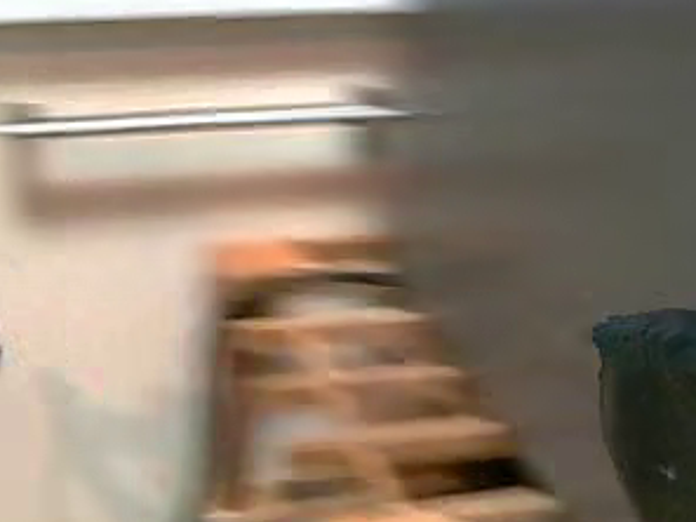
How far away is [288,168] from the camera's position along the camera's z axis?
507 millimetres

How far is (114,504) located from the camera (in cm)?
58.8

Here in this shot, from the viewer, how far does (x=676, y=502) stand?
9.3cm

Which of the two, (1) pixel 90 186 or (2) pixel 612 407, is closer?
(2) pixel 612 407

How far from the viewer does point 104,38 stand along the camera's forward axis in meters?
0.439

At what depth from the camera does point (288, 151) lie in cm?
50.2

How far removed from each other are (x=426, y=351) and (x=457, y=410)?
41mm

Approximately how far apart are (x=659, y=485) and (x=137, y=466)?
0.518m

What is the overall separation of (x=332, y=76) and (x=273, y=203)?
2.99 inches

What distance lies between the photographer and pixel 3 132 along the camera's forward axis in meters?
0.436

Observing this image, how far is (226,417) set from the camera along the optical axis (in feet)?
1.683

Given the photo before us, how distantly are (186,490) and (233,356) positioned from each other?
0.184m

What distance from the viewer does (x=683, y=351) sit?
9.0 centimetres

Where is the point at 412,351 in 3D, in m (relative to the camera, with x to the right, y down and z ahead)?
(0.030, 0.044, 0.472)

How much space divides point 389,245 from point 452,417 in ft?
0.380

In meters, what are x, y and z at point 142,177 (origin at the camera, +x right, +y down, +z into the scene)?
(-0.107, -0.043, 0.482)

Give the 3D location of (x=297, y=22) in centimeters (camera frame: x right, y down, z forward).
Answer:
(-2.6, -11.8, 46.6)

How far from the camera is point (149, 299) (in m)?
0.519

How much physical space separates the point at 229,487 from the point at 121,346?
0.129m
